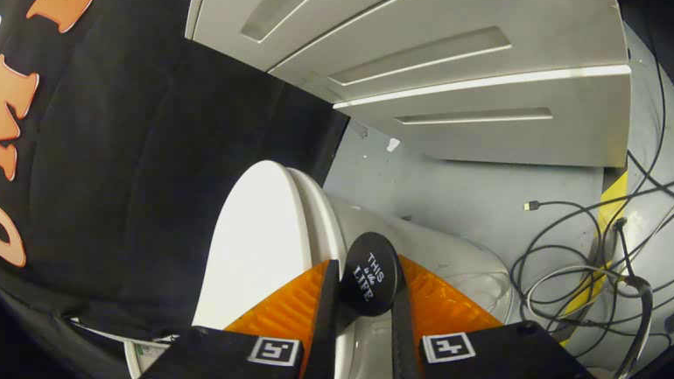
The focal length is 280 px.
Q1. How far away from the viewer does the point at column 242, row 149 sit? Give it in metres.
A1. Close to 1.184m.

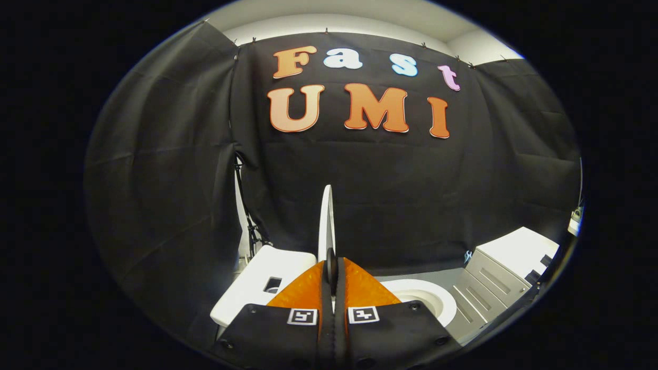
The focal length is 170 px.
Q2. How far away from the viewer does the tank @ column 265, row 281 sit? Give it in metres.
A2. Close to 0.411m.

